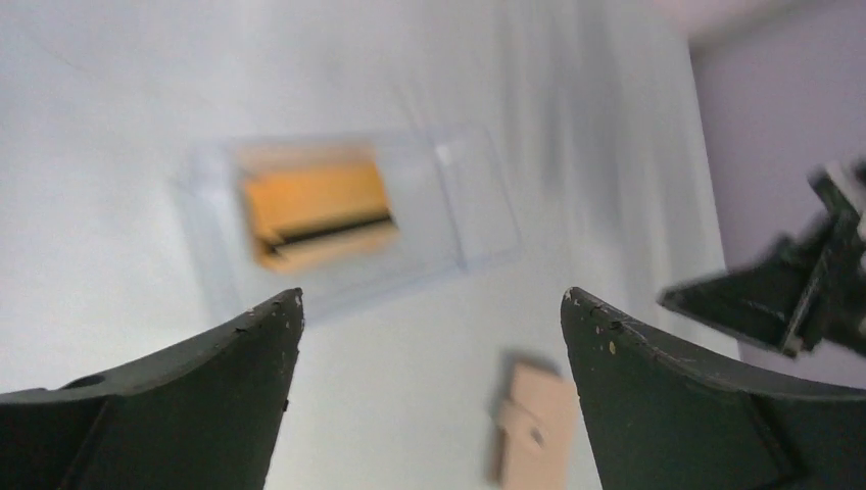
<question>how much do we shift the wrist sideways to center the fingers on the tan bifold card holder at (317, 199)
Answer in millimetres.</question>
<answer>My estimate is 75 millimetres to the left.</answer>
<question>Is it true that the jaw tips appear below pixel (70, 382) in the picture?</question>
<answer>No.</answer>
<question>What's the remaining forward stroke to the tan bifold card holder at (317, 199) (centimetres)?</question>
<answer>Approx. 12.3 centimetres.</answer>
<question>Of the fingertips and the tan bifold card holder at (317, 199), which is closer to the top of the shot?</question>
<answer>The tan bifold card holder at (317, 199) is closer to the top edge than the fingertips.</answer>
